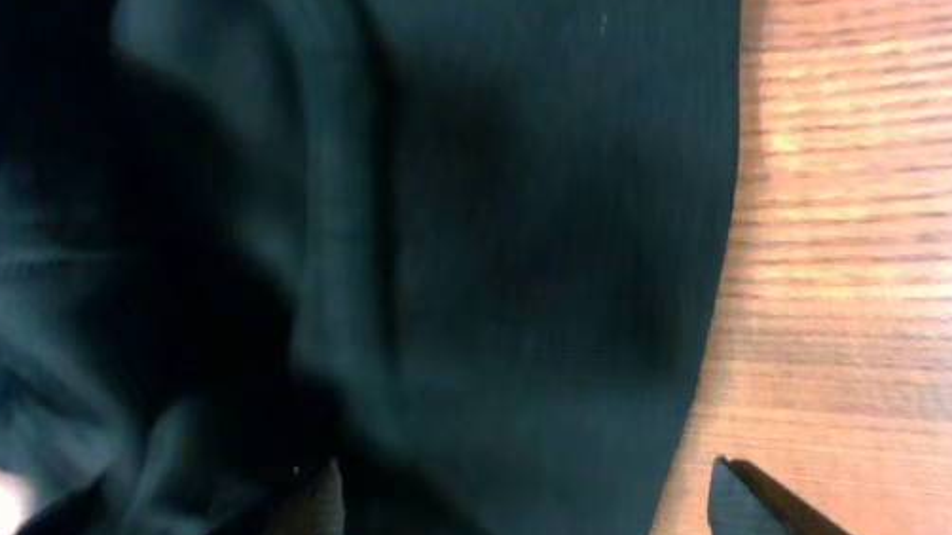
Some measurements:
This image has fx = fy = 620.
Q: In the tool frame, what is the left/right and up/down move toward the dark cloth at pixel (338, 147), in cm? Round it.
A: It's 4 cm to the left and 4 cm up.
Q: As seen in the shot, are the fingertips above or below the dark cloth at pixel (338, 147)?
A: In the shot, the fingertips are below the dark cloth at pixel (338, 147).
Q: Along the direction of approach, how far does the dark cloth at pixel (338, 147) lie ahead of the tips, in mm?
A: Still 43 mm.
